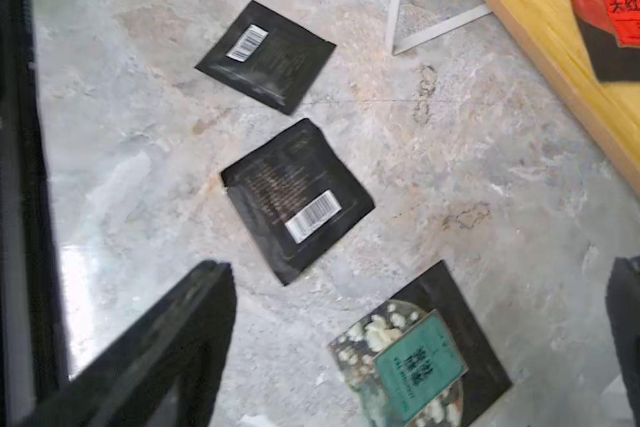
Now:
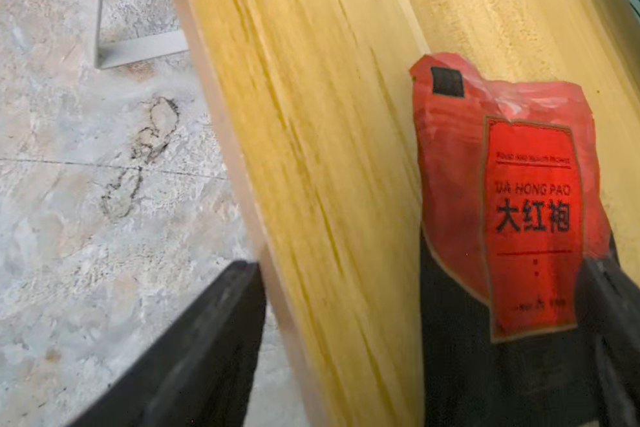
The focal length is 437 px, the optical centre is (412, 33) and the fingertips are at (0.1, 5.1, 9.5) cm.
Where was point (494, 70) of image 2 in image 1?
out of view
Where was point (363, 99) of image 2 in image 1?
out of view
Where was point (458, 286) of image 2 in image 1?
[597, 28]
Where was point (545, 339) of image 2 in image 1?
out of view
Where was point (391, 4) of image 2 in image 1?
out of view
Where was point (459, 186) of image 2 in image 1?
out of view
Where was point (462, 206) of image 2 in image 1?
[592, 3]
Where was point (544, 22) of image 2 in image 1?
out of view
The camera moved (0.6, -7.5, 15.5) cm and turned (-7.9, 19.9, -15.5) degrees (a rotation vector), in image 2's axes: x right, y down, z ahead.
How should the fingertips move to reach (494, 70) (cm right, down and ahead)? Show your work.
Match in image 1: out of view, so can't triangulate
Estimated depth ≈ 13.9 cm
Right of the camera = (x - centre x) × depth / focal length = (494 - 412) × 13.9 / 437 = 2.6 cm
Down from the camera = (y - centre y) × depth / focal length = (70 - 33) × 13.9 / 437 = 1.2 cm
From the fingertips = (right, down, depth) - fingertips = (2.6, 1.2, 13.9) - (0.1, 5.1, 9.5) = (2.5, -3.9, 4.4) cm
If I closed now, would that point be between the fingertips? no
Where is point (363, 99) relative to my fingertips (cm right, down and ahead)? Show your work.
Match in image 1: out of view, so can't triangulate
Estimated depth ≈ 10.8 cm
Right of the camera = (x - centre x) × depth / focal length = (363 - 412) × 10.8 / 437 = -1.2 cm
Down from the camera = (y - centre y) × depth / focal length = (99 - 33) × 10.8 / 437 = 1.6 cm
From the fingertips = (right, down, depth) - fingertips = (-1.2, 1.6, 10.8) - (0.1, 5.1, 9.5) = (-1.3, -3.5, 1.3) cm
If I closed now, would that point be between the fingertips? no
